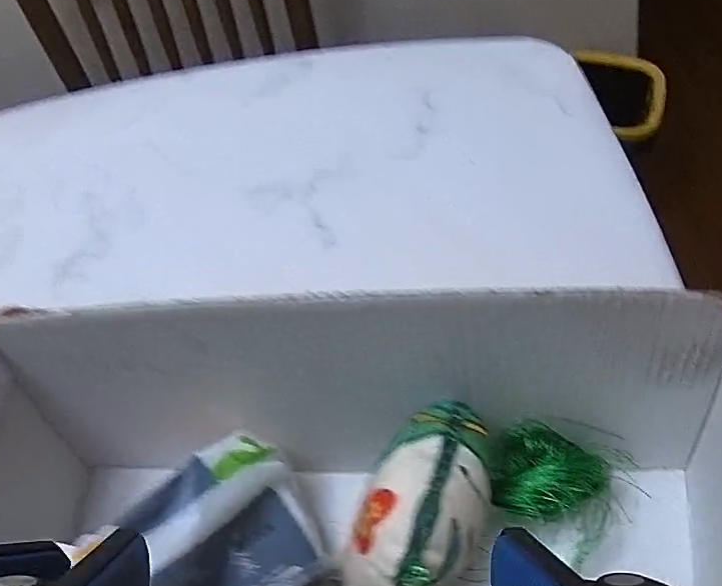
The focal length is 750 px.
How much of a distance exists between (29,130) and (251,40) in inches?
26.00

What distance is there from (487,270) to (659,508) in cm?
14.9

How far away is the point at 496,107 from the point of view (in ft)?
1.505

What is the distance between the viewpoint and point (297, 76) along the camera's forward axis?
520 millimetres

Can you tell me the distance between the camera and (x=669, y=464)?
0.280 m

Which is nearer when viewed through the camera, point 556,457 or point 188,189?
point 556,457

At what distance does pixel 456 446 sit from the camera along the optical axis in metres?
0.236

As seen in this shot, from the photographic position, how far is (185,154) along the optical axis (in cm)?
48.4

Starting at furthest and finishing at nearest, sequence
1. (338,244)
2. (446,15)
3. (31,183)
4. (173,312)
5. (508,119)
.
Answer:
1. (446,15)
2. (31,183)
3. (508,119)
4. (338,244)
5. (173,312)

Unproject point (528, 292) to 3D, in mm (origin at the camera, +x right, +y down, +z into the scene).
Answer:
(50, -1, 221)

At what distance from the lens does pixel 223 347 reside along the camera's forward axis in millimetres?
255

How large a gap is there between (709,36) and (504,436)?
6.142 ft

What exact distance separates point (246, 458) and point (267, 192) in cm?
21.1

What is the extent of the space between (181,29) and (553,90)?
847 mm

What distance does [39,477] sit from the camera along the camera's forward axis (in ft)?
0.956

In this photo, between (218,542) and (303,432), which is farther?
(303,432)

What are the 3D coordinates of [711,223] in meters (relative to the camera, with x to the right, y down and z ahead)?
(0.679, -0.146, 1.342)

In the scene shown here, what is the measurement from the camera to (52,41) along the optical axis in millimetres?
1075

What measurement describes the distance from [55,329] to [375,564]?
140 millimetres

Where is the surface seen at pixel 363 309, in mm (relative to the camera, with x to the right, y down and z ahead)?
(1, 5, 235)

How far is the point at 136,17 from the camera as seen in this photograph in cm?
111.6

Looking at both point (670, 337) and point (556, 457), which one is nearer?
point (670, 337)

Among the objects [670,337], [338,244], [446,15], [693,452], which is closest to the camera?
[670,337]
